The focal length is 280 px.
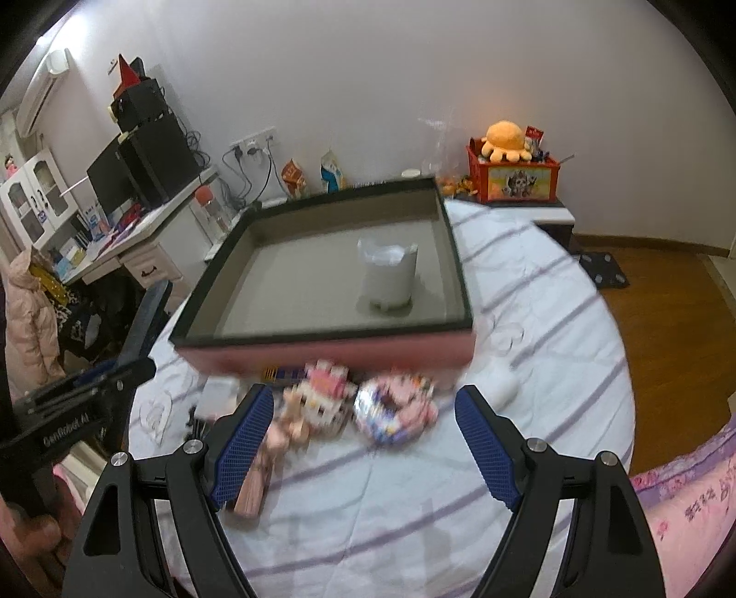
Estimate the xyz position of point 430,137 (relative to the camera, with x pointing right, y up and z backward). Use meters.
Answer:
(0.252, 0.656, -0.879)

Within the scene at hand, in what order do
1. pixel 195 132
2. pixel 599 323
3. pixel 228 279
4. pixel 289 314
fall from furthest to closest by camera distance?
pixel 195 132
pixel 228 279
pixel 289 314
pixel 599 323

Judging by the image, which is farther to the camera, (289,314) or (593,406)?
(289,314)

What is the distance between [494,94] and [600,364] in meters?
1.097

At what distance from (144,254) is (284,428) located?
3.568 ft

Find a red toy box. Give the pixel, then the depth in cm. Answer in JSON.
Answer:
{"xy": [513, 177], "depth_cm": 81.2}

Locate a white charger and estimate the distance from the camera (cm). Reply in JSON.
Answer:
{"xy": [216, 396], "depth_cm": 22.9}

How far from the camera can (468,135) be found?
2.976ft

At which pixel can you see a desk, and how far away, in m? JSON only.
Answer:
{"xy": [138, 249], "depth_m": 0.836}

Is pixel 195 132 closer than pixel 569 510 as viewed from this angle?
No

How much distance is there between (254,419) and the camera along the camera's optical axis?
9.5cm

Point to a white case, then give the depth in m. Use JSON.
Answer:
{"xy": [499, 384], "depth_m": 0.180}

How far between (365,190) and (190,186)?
105.4 cm

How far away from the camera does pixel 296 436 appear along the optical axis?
0.621 feet

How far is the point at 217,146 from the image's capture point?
104.1 cm

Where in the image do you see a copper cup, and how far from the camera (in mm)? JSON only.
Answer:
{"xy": [253, 483], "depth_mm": 175}

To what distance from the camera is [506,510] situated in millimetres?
134

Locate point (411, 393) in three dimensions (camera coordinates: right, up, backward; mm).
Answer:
(34, -54, -190)

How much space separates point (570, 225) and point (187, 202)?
151.2 centimetres

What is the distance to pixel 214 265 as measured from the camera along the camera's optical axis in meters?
0.319

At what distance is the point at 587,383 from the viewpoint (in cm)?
16.9

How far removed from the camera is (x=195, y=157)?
1048 mm

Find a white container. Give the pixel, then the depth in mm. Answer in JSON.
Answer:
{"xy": [389, 276], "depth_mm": 244}
